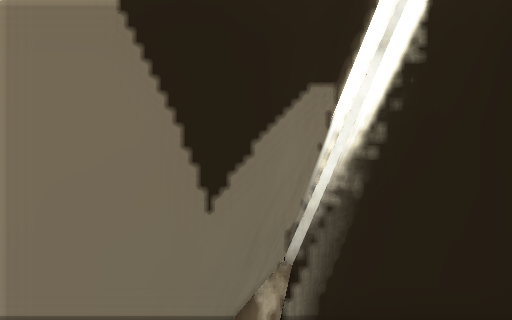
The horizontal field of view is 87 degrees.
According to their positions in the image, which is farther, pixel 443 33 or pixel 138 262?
pixel 443 33

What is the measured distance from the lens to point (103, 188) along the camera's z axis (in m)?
0.067

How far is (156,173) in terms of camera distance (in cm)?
8.5

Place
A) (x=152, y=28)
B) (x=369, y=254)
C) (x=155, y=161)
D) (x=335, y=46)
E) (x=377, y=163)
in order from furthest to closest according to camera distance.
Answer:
(x=335, y=46)
(x=377, y=163)
(x=369, y=254)
(x=155, y=161)
(x=152, y=28)

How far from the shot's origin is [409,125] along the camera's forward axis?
162mm

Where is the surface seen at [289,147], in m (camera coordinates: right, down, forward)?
(0.036, -0.014, 0.291)

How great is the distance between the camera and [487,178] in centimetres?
6.1

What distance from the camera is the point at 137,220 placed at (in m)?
0.085

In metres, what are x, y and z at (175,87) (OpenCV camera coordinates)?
(-0.023, -0.021, 0.076)

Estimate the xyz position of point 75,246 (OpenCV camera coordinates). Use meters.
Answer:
(-0.044, 0.021, 0.066)

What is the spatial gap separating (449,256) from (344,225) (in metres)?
0.195

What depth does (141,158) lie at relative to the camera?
7.5 centimetres

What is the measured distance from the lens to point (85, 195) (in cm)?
6.2

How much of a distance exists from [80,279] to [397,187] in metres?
0.130

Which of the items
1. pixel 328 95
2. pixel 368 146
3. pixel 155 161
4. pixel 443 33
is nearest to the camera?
pixel 155 161

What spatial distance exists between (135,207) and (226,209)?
0.091 m

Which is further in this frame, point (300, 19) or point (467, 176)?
point (300, 19)

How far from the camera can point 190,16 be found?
0.231 ft

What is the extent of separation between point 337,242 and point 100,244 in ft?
0.706

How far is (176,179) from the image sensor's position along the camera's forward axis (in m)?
0.098

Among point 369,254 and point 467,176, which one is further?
point 369,254

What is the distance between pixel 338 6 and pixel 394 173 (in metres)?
0.163

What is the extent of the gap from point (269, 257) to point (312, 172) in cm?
35.3
